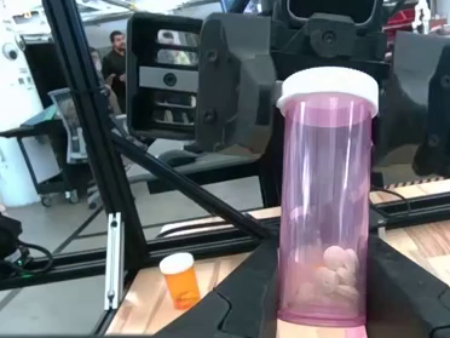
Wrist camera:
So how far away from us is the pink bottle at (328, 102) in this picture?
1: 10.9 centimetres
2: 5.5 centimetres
1
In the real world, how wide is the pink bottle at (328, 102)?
2.4 centimetres
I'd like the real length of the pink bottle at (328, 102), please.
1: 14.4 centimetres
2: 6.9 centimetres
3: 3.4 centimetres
2
